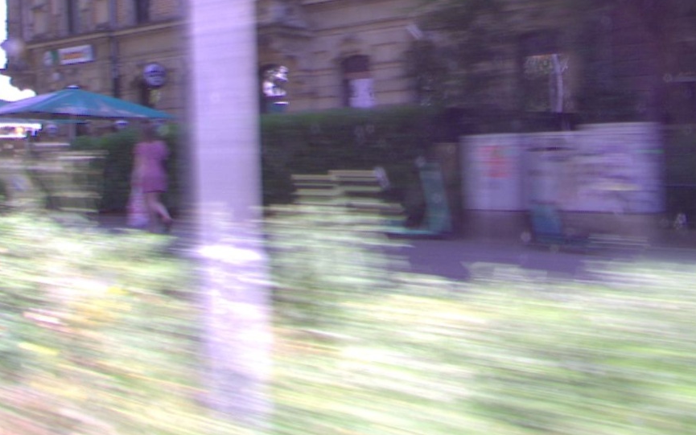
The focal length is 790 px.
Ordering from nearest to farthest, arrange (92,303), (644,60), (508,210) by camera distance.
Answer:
(92,303)
(508,210)
(644,60)

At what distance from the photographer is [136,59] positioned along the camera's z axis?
26326 mm

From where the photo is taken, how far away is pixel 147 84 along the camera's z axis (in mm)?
26840

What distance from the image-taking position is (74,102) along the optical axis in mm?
22289

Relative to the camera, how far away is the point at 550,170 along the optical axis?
9294 mm

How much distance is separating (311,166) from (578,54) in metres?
6.21

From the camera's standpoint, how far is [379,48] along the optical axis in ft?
64.9

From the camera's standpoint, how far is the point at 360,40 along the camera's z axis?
20.2 meters

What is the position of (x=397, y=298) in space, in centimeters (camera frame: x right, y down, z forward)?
(48, 73, 754)

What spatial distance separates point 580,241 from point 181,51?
1832cm

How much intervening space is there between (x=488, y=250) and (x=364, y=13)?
11348 millimetres

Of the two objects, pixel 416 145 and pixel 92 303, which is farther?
pixel 416 145

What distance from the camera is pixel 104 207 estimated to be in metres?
17.4

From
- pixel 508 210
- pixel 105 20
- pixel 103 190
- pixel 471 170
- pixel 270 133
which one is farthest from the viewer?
pixel 105 20

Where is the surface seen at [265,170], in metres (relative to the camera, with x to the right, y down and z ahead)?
(-1.31, -0.78, 13.60)

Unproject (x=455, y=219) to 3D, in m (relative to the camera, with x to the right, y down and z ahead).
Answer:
(1.55, 0.03, 11.26)

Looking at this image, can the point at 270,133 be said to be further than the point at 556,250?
Yes

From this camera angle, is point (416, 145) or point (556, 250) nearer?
point (556, 250)

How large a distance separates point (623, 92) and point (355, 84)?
8.80 meters

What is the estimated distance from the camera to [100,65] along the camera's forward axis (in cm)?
2736

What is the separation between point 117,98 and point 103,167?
7.15m

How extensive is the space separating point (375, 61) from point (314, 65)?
81.5 inches

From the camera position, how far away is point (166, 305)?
572 cm
